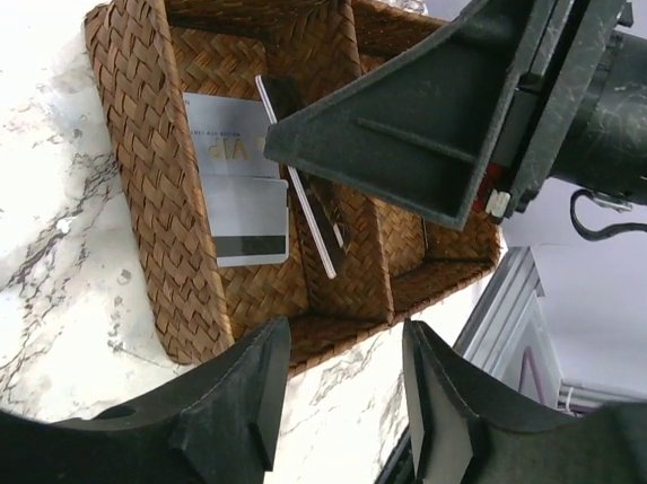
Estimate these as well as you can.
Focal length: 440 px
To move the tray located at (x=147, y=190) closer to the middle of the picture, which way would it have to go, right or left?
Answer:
right
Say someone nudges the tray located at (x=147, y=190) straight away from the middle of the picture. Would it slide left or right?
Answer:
left
